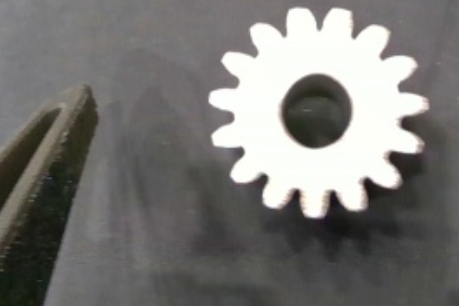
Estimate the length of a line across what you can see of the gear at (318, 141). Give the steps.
Actual size ≈ 3.7 cm
Endpoints: (318, 30), (318, 216)
Size in the image = 216 - 30 = 186 px
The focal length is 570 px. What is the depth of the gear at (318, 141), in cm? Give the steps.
Depth = focal length · actual size / size in the image = 570 · 3.7 / 186 = 11.3 cm
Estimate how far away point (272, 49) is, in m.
0.114
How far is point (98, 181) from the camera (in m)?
0.141
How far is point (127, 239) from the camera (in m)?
0.139
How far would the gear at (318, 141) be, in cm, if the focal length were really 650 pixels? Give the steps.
Depth = focal length · actual size / size in the image = 650 · 3.7 / 186 = 12.9 cm
